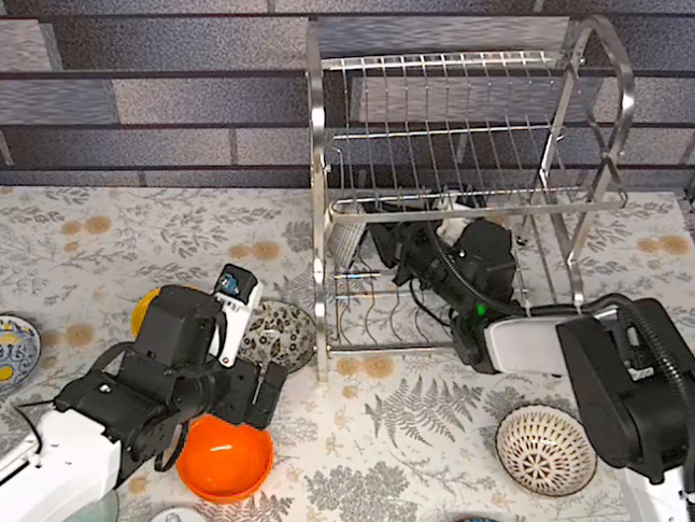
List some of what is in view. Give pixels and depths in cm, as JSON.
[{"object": "black white leaf bowl", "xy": [283, 333], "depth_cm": 104.4}]
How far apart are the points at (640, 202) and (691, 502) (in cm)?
70.3
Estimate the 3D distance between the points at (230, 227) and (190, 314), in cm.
55.5
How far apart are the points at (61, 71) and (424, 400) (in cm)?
67.5
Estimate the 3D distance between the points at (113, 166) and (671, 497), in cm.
91.9
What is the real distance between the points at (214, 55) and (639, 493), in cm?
76.6
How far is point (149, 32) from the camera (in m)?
1.06
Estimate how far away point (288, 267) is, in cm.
114.7
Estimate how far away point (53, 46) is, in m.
1.07
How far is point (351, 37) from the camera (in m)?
1.07
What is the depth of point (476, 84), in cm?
113.6
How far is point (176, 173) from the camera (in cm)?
125.1
